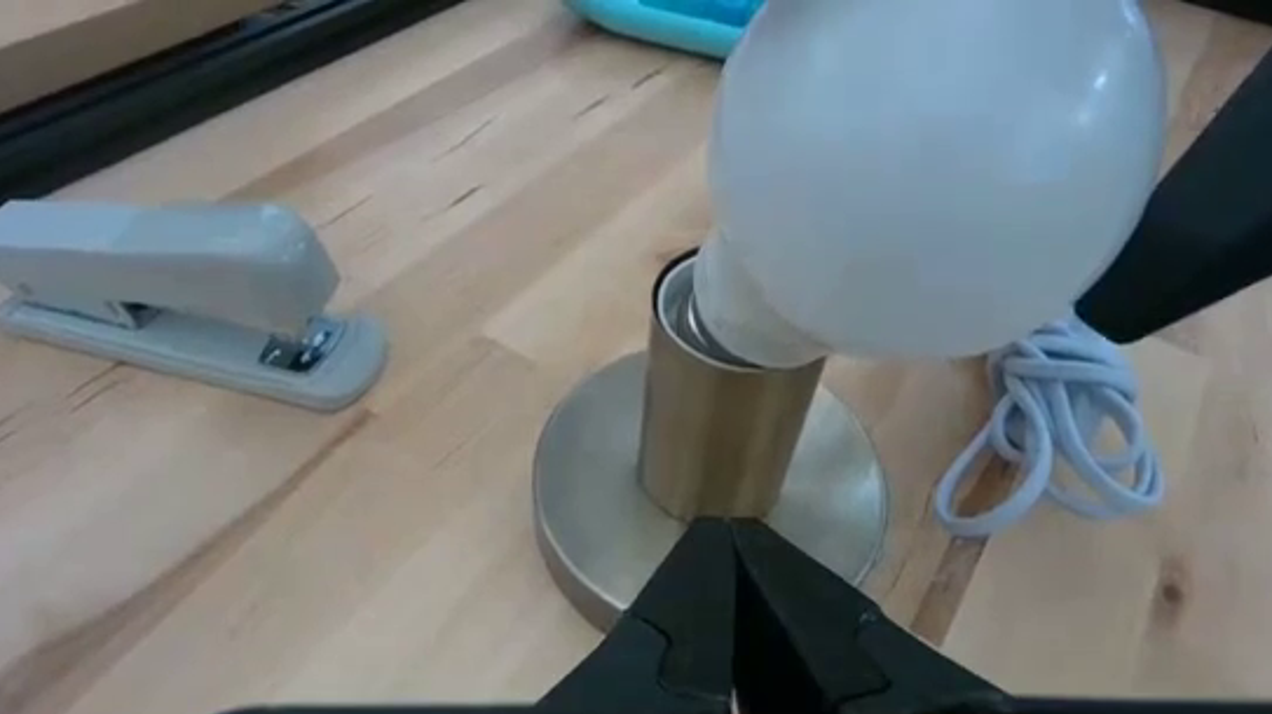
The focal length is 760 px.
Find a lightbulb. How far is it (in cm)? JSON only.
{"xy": [933, 148], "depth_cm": 10.1}
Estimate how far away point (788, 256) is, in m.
0.115
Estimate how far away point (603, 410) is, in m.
0.212
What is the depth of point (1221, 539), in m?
0.220
